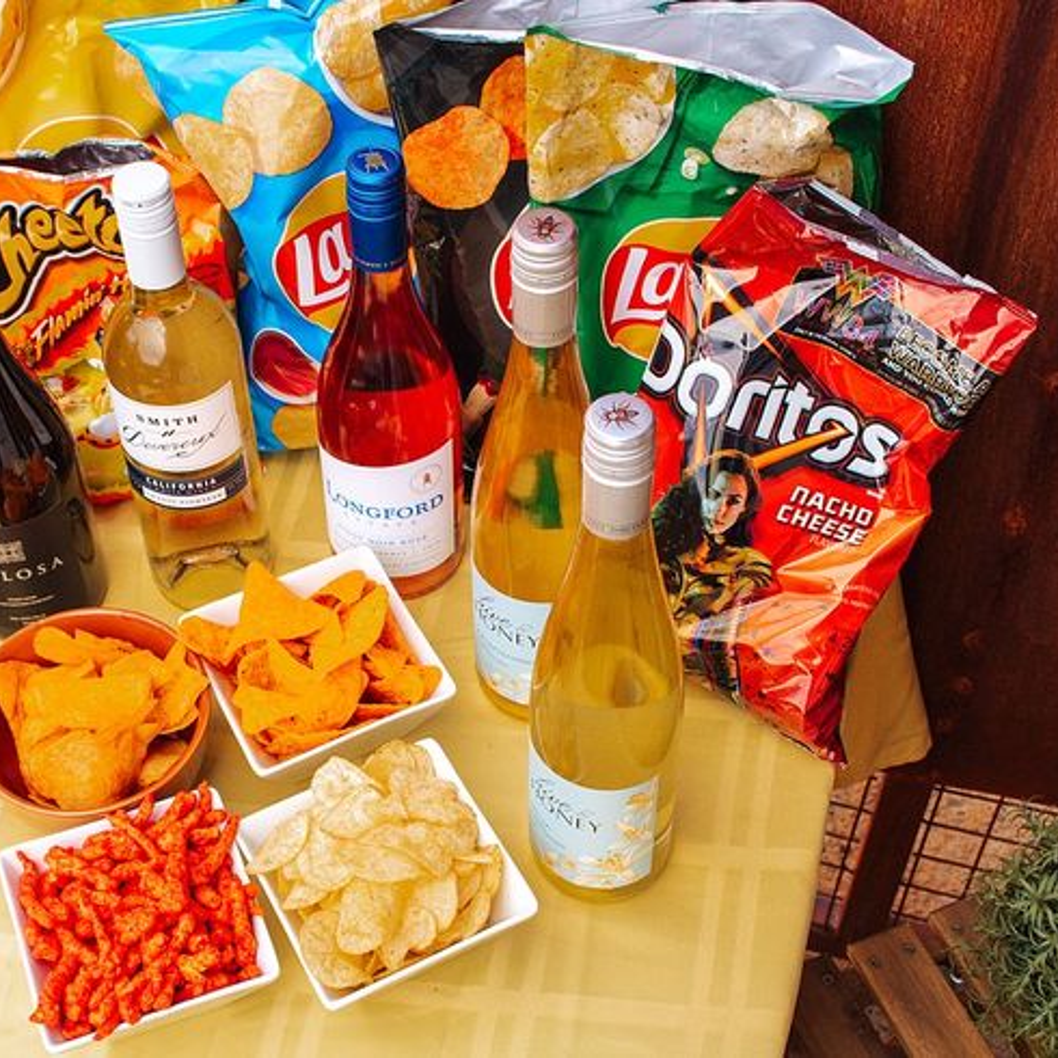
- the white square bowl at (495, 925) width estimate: 14 cm
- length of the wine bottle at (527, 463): 30 cm
